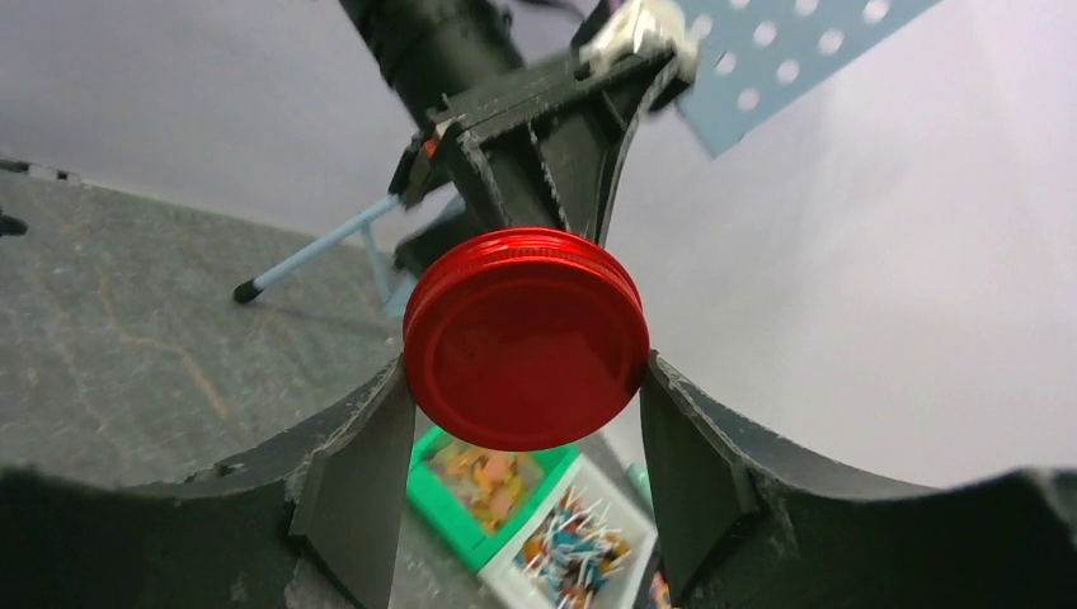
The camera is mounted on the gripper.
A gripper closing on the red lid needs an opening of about fifty-nine millimetres.
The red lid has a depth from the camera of one hundred thirty-one millimetres.
